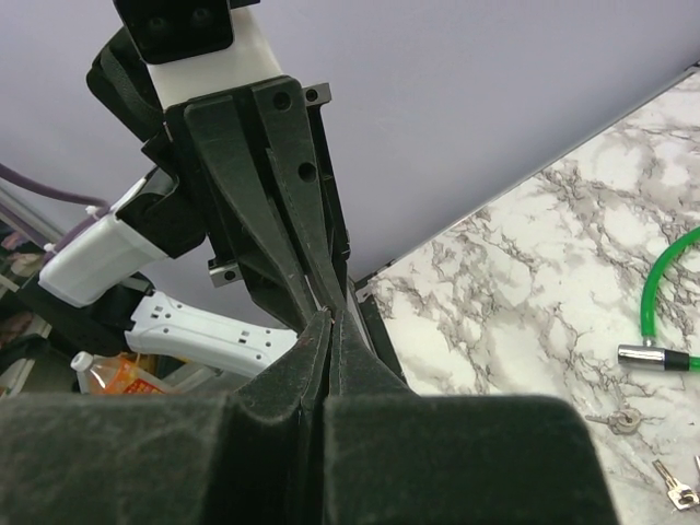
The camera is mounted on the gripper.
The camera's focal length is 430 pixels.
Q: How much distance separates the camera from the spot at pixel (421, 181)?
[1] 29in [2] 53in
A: 1
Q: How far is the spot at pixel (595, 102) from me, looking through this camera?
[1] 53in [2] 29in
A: 2
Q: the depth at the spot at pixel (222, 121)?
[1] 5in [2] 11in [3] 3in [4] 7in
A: 4
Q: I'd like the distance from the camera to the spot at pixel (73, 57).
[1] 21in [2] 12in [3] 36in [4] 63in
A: 1
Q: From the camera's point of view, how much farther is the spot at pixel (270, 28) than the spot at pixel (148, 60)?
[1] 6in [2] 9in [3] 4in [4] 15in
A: 4
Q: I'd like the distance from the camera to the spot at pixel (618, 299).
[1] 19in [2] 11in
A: 1
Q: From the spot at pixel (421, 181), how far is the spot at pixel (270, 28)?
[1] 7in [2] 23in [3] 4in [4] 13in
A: 4
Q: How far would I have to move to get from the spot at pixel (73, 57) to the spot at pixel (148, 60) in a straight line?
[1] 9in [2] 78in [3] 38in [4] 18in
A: 4
